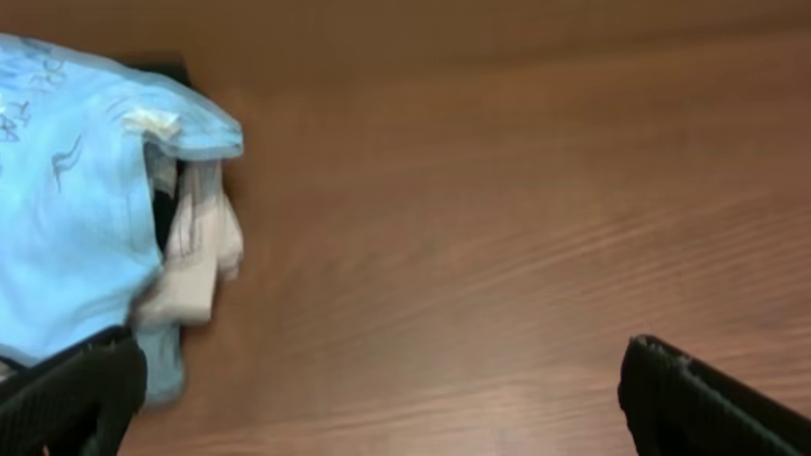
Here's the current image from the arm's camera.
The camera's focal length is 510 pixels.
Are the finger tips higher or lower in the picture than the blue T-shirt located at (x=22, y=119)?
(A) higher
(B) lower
(B)
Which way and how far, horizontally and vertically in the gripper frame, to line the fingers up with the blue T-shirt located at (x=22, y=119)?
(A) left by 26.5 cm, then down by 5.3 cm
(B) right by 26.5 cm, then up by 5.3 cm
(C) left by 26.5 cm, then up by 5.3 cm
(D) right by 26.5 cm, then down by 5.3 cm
(A)
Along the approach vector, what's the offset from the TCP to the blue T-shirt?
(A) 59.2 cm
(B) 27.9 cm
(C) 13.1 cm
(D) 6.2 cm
(B)
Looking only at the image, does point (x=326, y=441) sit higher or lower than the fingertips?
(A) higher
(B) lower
(B)
